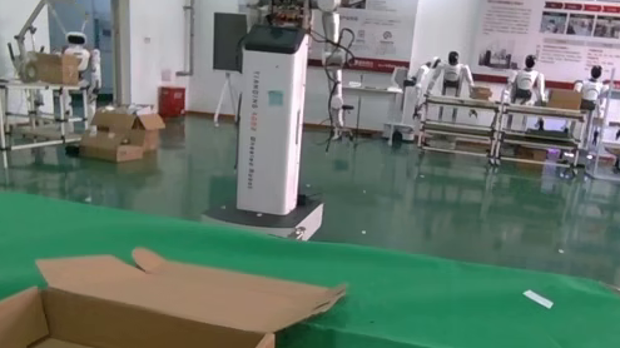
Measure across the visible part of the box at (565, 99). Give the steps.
Real span ≈ 36.4 cm
Endpoints: (548, 97), (580, 101)
Apparent span = √((580 - 548)² + (101 - 97)²) = 32 px
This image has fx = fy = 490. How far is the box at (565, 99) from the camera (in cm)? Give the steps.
Distance = focal length · real span / apparent span = 490 · 36.4 / 32 = 557.4 cm
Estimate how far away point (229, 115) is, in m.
6.94
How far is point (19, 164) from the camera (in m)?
4.25
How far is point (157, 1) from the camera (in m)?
6.35
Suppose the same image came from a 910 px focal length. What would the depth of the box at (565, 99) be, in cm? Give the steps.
Distance = focal length · real span / apparent span = 910 · 36.4 / 32 = 1035.1 cm
